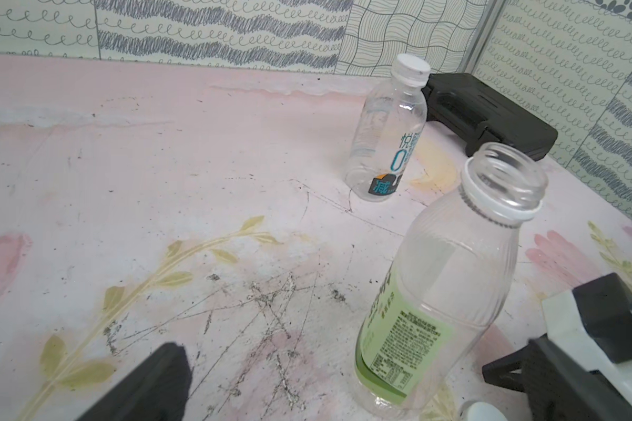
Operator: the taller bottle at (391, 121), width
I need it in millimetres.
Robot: roughly 70 mm
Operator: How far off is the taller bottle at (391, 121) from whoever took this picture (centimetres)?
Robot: roughly 39 cm
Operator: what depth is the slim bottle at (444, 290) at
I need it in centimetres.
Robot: roughly 19 cm
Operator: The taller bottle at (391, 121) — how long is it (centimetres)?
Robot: roughly 17 cm
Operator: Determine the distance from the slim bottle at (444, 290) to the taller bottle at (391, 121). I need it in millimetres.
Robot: roughly 228 mm
